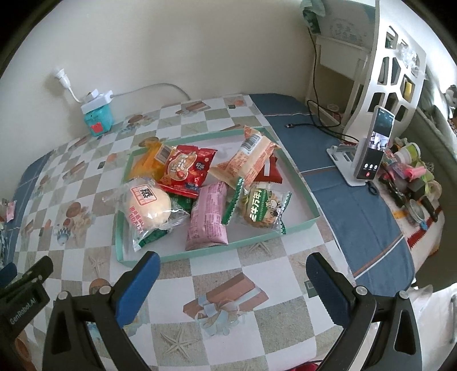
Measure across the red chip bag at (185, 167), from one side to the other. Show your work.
Physical size: about 6.3 cm
Edges: (166, 160), (206, 176)
Apparent size = sqrt((206 - 166)^2 + (176 - 160)^2) = 43 px
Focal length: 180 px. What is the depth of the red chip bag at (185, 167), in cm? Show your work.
Depth = focal length * physical size / apparent size = 180 * 6.3 / 43 = 26.4 cm
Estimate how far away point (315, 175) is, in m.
0.32
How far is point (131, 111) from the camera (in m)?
0.47
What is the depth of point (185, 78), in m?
0.44
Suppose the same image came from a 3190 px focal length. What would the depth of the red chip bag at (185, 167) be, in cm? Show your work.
Depth = focal length * physical size / apparent size = 3190 * 6.3 / 43 = 467.4 cm
